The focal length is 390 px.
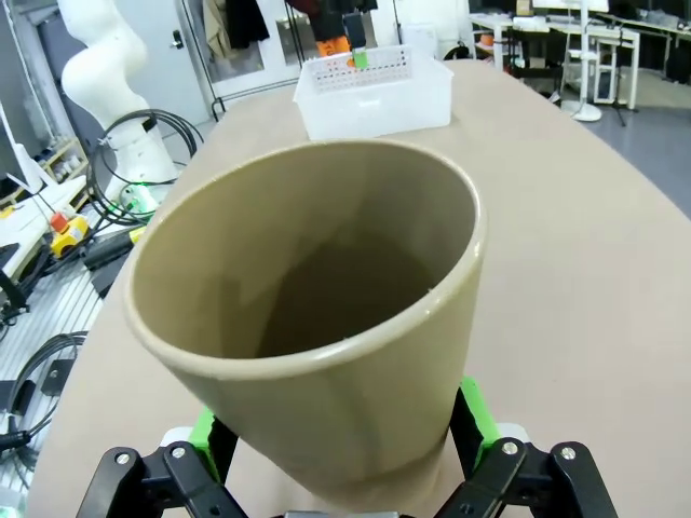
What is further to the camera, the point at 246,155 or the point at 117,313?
the point at 246,155

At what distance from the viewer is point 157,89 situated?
3428 millimetres

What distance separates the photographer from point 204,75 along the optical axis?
344.3cm

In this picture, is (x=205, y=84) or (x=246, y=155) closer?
(x=246, y=155)

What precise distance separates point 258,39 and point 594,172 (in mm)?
3754

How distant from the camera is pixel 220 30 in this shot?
304.3 centimetres

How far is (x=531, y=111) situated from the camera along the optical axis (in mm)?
506

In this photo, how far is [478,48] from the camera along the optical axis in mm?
2676

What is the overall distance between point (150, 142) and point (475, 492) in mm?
820

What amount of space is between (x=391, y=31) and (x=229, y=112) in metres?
3.371

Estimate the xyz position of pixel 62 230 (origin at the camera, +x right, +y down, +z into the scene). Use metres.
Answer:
(-0.615, -0.095, 0.691)

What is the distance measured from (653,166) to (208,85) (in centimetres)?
390.5

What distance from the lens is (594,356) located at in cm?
21.2

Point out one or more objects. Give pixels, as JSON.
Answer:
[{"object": "cup", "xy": [324, 409]}]

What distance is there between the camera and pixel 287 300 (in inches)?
5.67

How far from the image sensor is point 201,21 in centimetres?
304.6

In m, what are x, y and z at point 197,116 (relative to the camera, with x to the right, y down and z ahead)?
(-1.559, -1.652, 3.676)

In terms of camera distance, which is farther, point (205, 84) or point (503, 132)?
point (205, 84)
